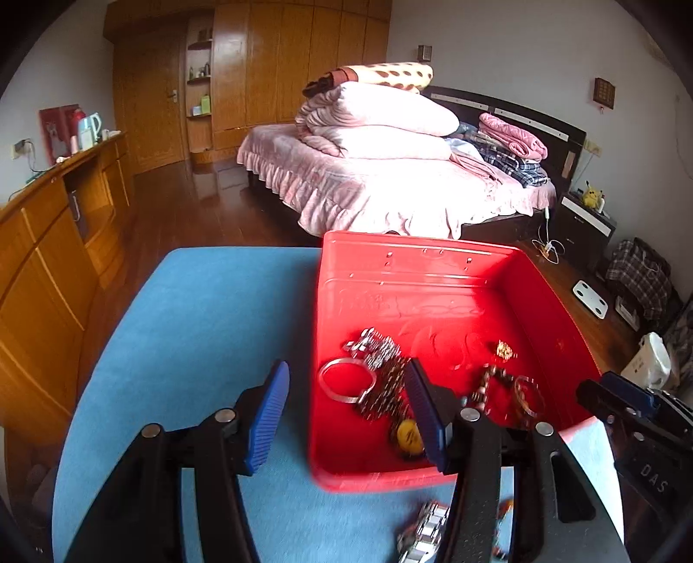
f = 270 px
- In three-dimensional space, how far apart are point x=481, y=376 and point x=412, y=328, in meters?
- 0.087 meters
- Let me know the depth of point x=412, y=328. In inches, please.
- 10.5 inches
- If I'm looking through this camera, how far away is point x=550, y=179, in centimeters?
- 157.9 centimeters
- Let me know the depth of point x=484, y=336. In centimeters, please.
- 26.5 centimeters
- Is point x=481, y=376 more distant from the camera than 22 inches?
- No
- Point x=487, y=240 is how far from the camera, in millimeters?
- 1306 millimeters
